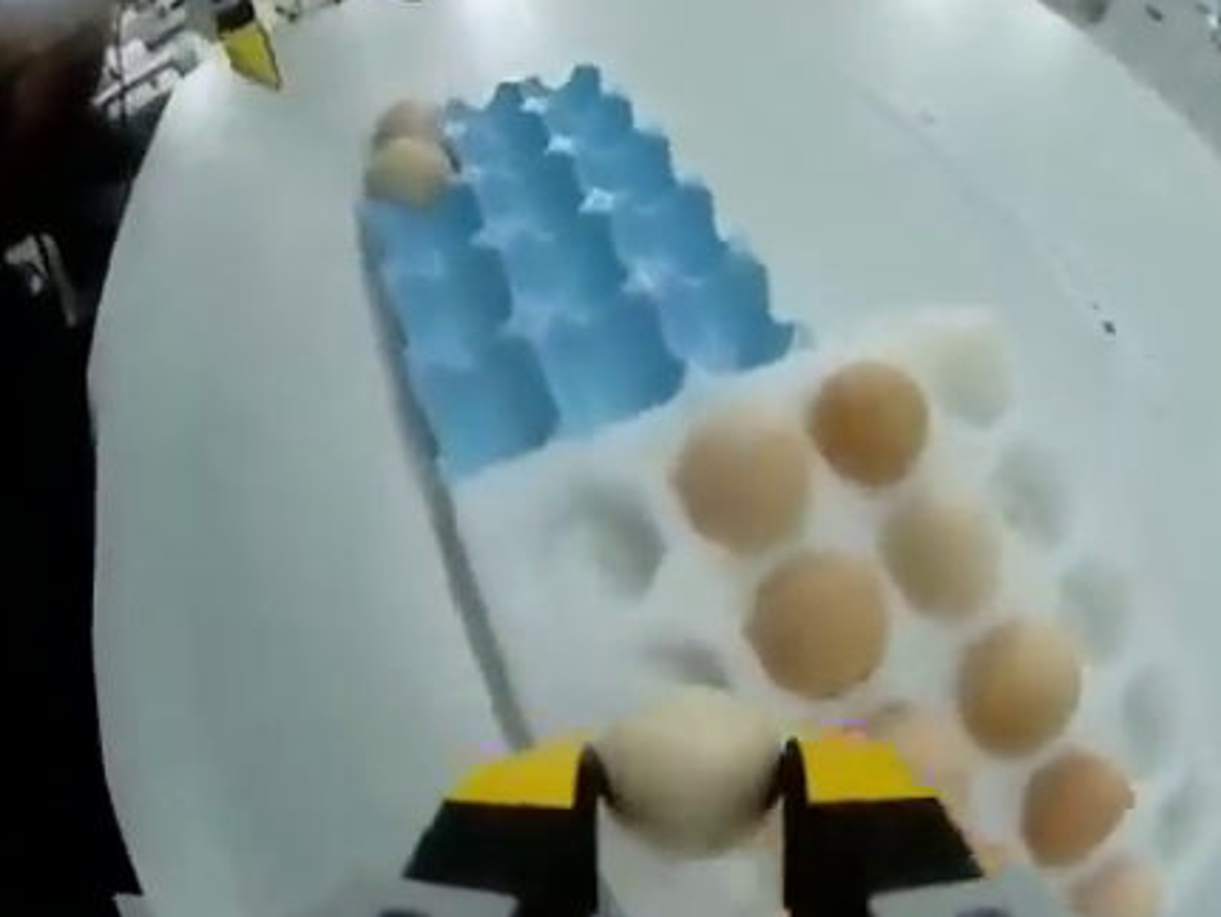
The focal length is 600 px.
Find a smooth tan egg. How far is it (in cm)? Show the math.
Position in the image: (745, 461)
Edge pixels: (682, 447), (804, 508)
Apparent size = √((804 − 682)² + (508 − 447)²) = 136 px
True size ≈ 4.4 cm
Distance = focal length × true size / apparent size = 600 × 4.4 / 136 = 19.4 cm
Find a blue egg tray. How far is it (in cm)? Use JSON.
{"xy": [555, 296], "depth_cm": 22.3}
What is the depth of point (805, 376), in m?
0.211
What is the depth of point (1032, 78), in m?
0.438
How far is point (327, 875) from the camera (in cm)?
14.7
